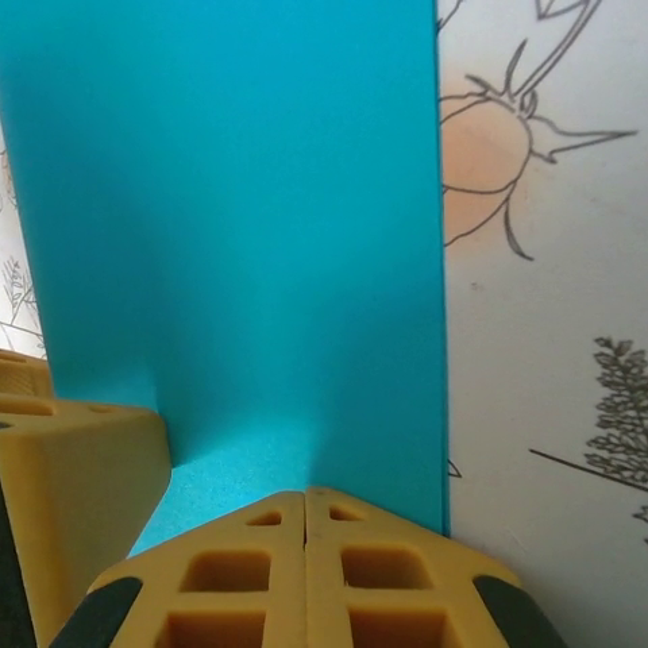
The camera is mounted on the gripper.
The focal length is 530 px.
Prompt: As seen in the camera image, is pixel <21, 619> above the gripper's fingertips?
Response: No.

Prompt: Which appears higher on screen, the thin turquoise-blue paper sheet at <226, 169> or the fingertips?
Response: The thin turquoise-blue paper sheet at <226, 169> is higher in the photo.

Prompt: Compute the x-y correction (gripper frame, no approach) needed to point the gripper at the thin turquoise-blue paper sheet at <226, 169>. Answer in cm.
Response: Shift 1.3cm left and 5.6cm up.

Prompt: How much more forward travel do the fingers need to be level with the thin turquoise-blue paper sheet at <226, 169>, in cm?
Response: Roughly 1.8cm ahead of the tips.

